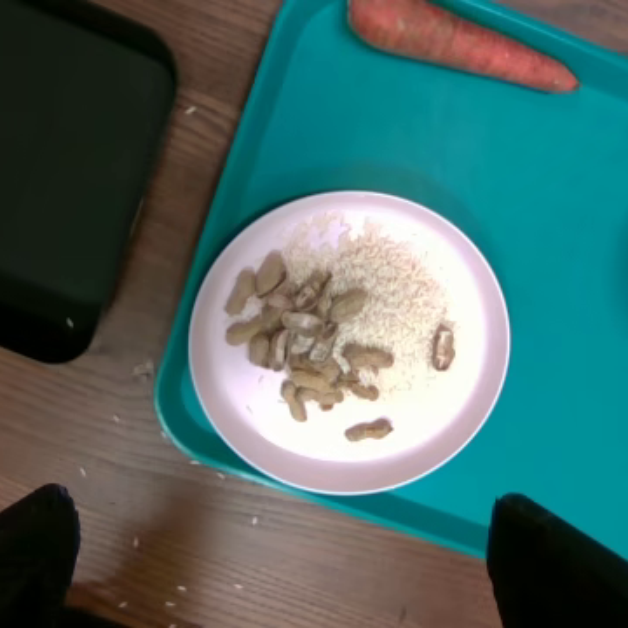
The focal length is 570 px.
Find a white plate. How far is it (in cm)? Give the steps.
Position in the image: (300, 452)
Edge pixels: (189, 342), (508, 342)
Span in the image = 508 - 189 = 319 px
Actual span ≈ 18.7 cm
Depth = focal length * actual span / span in the image = 570 * 18.7 / 319 = 33.4 cm
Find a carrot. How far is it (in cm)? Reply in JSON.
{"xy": [405, 27], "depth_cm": 27.8}
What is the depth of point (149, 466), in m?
0.378
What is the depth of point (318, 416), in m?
0.358
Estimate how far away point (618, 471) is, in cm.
36.9
